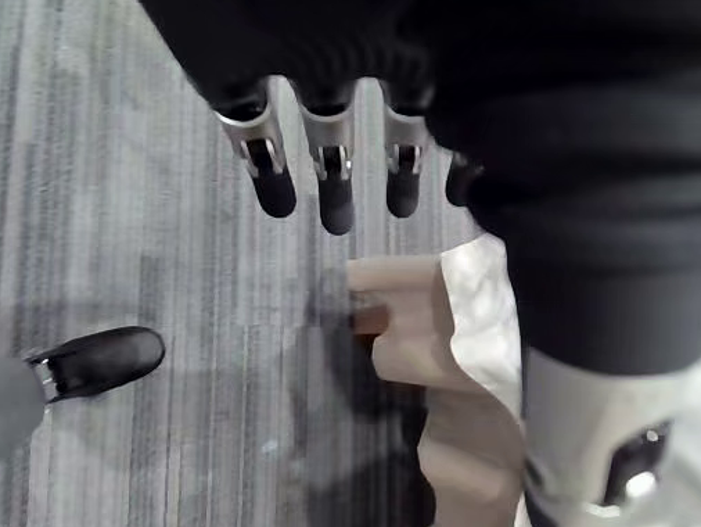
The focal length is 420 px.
Distance of the spot at pixel [338, 225] from the lens? [mm]
About 175 millimeters from the camera.
Tell me if the spot at pixel [60, 52] is nearer to the camera than 1300 millimeters.
Yes
Let me know the depth of the spot at pixel [112, 11]. [mm]
It's about 568 millimeters away.
Check whether the distance from the camera to the spot at pixel [631, 462] is below 50 millimeters.
No
